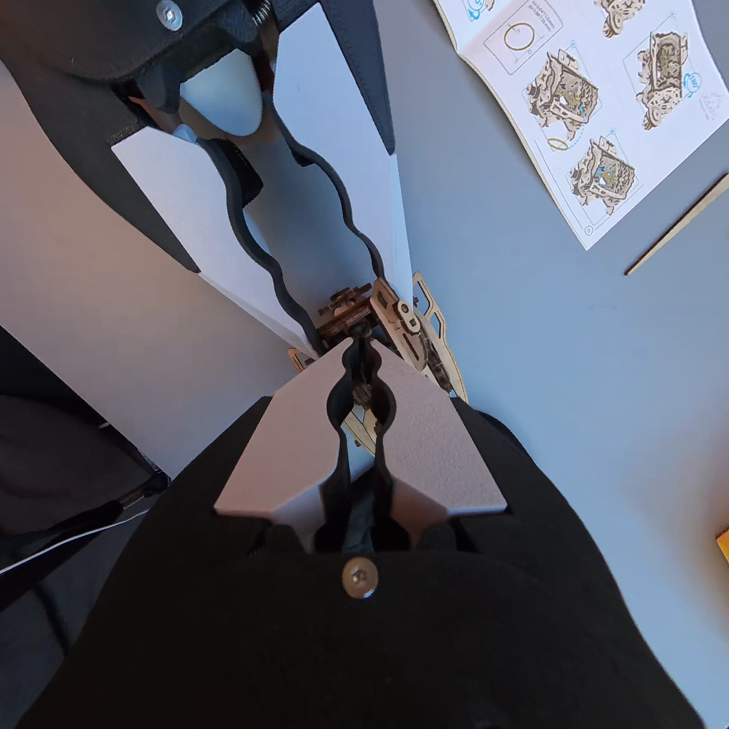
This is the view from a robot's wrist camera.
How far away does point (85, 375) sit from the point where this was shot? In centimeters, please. Around 18.5 cm
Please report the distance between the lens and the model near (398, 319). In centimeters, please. Around 13.0 cm
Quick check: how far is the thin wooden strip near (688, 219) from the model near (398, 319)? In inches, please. Around 10.0 in
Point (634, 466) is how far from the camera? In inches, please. Around 9.9 in
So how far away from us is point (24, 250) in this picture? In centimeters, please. Around 17.1 cm
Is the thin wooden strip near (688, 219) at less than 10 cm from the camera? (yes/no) No
